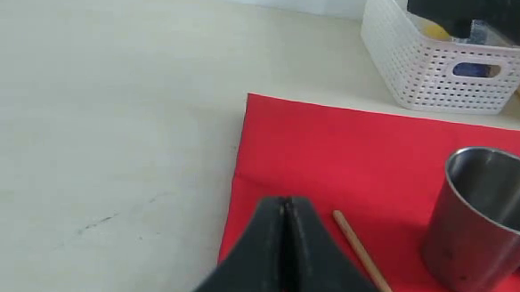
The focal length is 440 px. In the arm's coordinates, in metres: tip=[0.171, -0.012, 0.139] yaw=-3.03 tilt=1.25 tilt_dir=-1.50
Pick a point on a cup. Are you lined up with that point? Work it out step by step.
Cup: at (499, 206)
Where the gripper would land if lowered vertically: below the picture
Error right in the picture ≈ 0.175 m
Error up in the picture ≈ 0.132 m
Picture right, in the arm's axes = (cos(yaw), sin(yaw)) = (cos(-3.03), sin(-3.03)) = (-0.994, -0.111)
Picture up, in the arm's axes = (-sin(yaw), cos(yaw)) = (0.111, -0.994)
Move = error right · picture right + error up · picture up = 0.175 · (-0.994, -0.111) + 0.132 · (0.111, -0.994) = (-0.159, -0.151) m
Goal = tip + move = (0.171, -0.012) + (-0.159, -0.151) = (0.012, -0.163) m
Length of the move = √((-0.159)² + (-0.151)²) = 0.219 m
Lined up (within 0.02 m)? 0.219 ≥ 0.02, so no
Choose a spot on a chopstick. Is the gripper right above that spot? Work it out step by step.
Chopstick: at (370, 264)
Where the gripper would land if lowered vertically: below the picture
Error right in the picture ≈ 0.084 m
Error up in the picture ≈ 0.099 m
Picture right, in the arm's axes = (cos(yaw), sin(yaw)) = (cos(-3.03), sin(-3.03)) = (-0.994, -0.111)
Picture up, in the arm's axes = (-sin(yaw), cos(yaw)) = (0.111, -0.994)
Move = error right · picture right + error up · picture up = 0.084 · (-0.994, -0.111) + 0.099 · (0.111, -0.994) = (-0.073, -0.108) m
Goal = tip + move = (0.171, -0.012) + (-0.073, -0.108) = (0.098, -0.120) m
Length of the move = √((-0.073)² + (-0.108)²) = 0.130 m
Lined up (within 0.02 m)? 0.130 ≥ 0.02, so no
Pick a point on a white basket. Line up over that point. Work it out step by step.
White basket: at (416, 64)
Where the gripper would land if lowered vertically: below the picture
Error right in the picture ≈ 0.155 m
Error up in the picture ≈ 0.316 m
Picture right, in the arm's axes = (cos(yaw), sin(yaw)) = (cos(-3.03), sin(-3.03)) = (-0.994, -0.111)
Picture up, in the arm's axes = (-sin(yaw), cos(yaw)) = (0.111, -0.994)
Move = error right · picture right + error up · picture up = 0.155 · (-0.994, -0.111) + 0.316 · (0.111, -0.994) = (-0.119, -0.331) m
Goal = tip + move = (0.171, -0.012) + (-0.119, -0.331) = (0.052, -0.343) m
Length of the move = √((-0.119)² + (-0.331)²) = 0.352 m
Already lined up (within 0.02 m)? 0.352 ≥ 0.02, so no
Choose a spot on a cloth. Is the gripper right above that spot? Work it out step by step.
Cloth: at (367, 165)
Where the gripper would land if lowered vertically: below the picture
Error right in the picture ≈ 0.097 m
Error up in the picture ≈ 0.199 m
Picture right, in the arm's axes = (cos(yaw), sin(yaw)) = (cos(-3.03), sin(-3.03)) = (-0.994, -0.111)
Picture up, in the arm's axes = (-sin(yaw), cos(yaw)) = (0.111, -0.994)
Move = error right · picture right + error up · picture up = 0.097 · (-0.994, -0.111) + 0.199 · (0.111, -0.994) = (-0.074, -0.209) m
Goal = tip + move = (0.171, -0.012) + (-0.074, -0.209) = (0.097, -0.221) m
Length of the move = √((-0.074)² + (-0.209)²) = 0.222 m
Lined up (within 0.02 m)? 0.222 ≥ 0.02, so no
